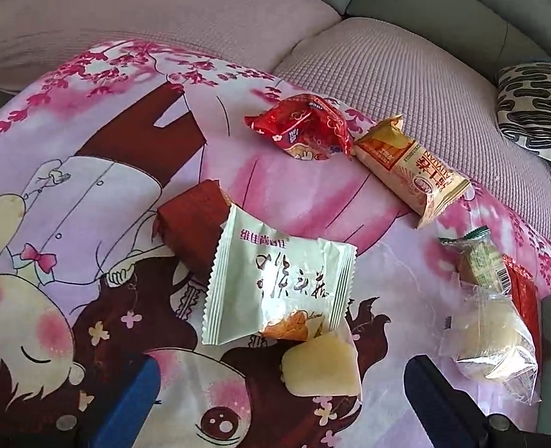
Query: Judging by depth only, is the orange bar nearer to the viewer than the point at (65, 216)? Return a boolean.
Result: false
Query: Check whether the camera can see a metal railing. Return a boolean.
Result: false
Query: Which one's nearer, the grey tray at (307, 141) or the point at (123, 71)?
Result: I can't spot any grey tray.
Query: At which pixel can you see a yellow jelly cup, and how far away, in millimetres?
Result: (320, 369), 136 millimetres
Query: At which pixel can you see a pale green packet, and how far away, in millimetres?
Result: (277, 286), 142 millimetres
